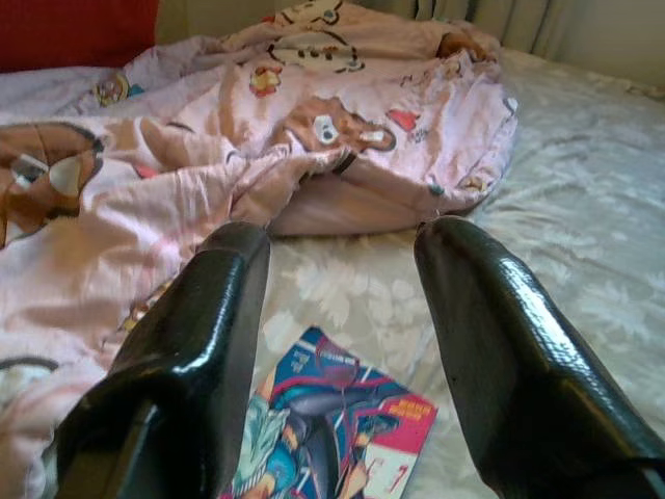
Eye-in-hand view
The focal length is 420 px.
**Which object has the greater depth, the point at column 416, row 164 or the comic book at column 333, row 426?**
The point at column 416, row 164.

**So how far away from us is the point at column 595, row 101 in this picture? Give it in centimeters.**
~101.0 cm.

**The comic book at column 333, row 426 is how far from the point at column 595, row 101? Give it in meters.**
~1.046 m.

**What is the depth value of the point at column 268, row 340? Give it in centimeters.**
~41.6 cm.

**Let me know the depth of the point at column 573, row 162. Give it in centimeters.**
~78.3 cm.

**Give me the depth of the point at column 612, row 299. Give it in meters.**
~0.533 m.

